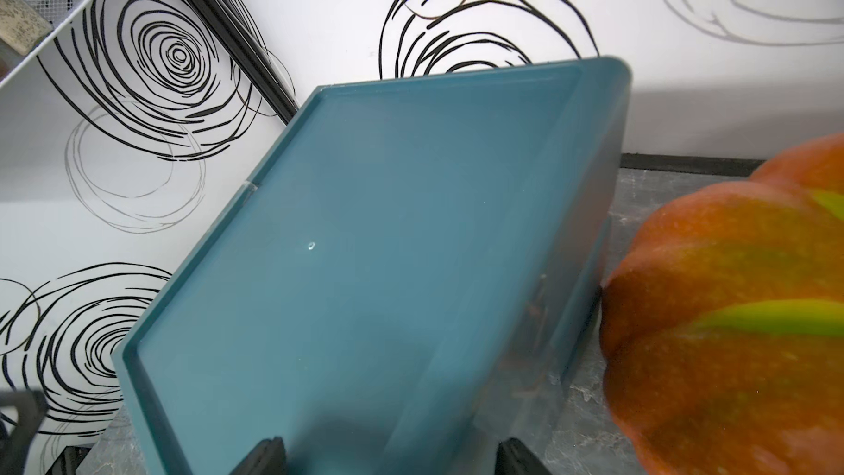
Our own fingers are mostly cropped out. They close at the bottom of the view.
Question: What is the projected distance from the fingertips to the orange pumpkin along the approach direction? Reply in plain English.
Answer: About 2.2 in.

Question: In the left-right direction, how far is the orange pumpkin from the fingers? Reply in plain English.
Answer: Maybe 5.9 in to the right.

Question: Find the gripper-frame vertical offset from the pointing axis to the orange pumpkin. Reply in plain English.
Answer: Should be 0.2 in up.

